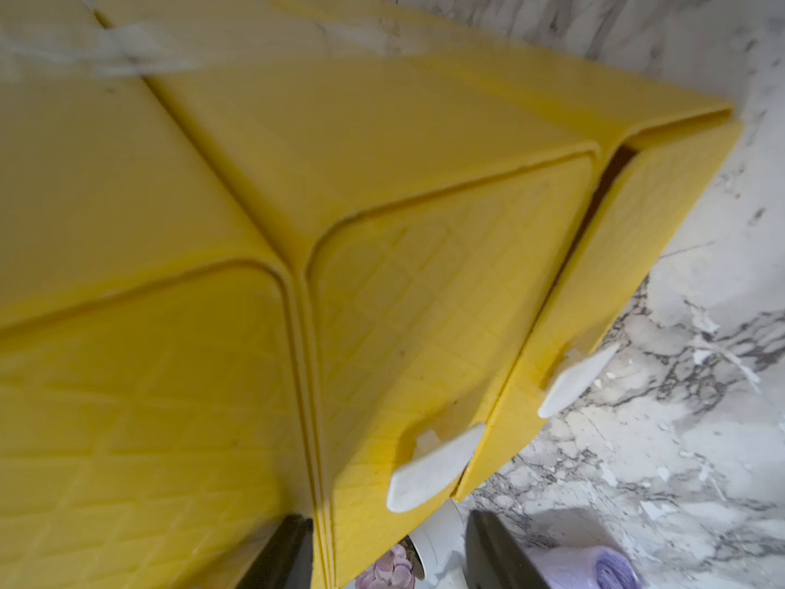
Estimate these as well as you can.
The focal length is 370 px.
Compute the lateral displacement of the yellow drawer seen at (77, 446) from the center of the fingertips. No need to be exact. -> left 4 centimetres
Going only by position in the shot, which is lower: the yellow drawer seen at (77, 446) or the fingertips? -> the fingertips
